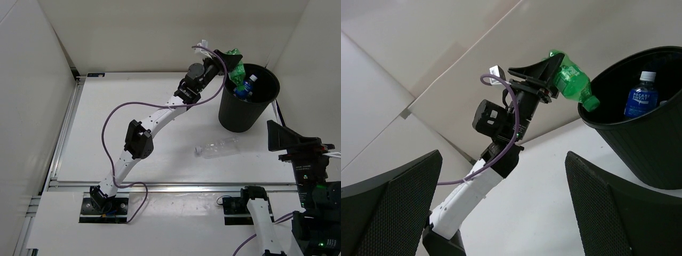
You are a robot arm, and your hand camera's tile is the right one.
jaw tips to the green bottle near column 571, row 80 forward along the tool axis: 26.5 centimeters
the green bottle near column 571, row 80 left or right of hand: right
